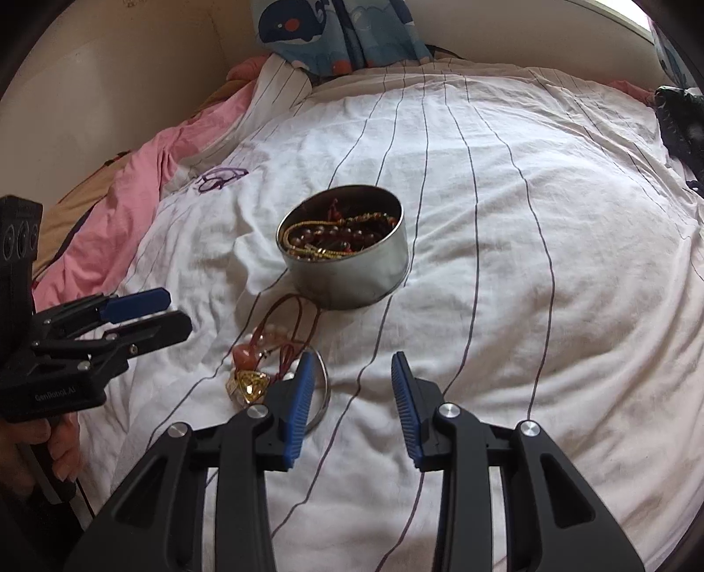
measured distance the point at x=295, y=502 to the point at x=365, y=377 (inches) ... 3.3
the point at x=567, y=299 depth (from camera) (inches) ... 5.3
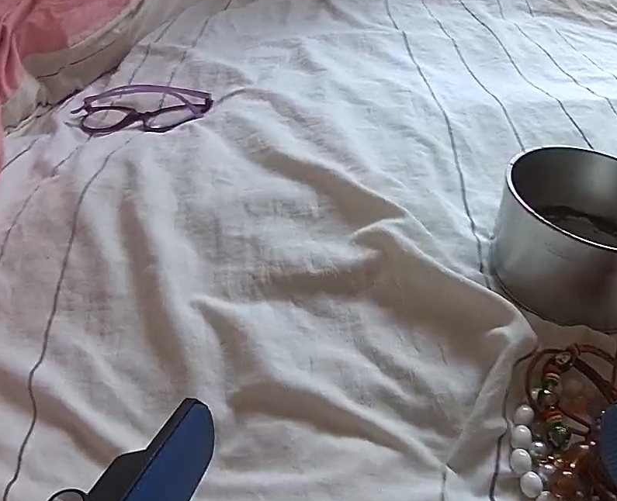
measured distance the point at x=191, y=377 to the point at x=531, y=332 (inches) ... 5.5
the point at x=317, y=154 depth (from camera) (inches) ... 11.2
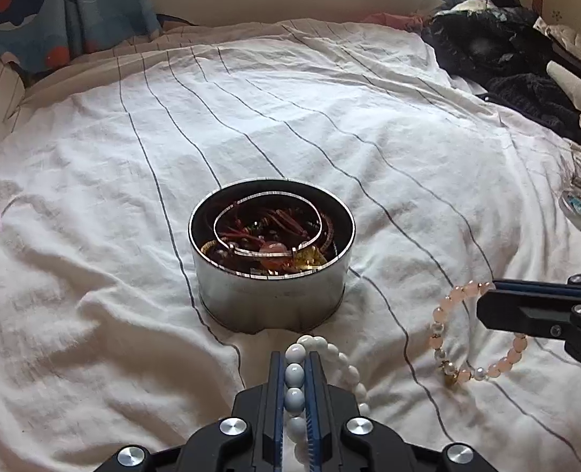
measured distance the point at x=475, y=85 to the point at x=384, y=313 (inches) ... 29.6
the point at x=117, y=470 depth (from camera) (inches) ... 2.1
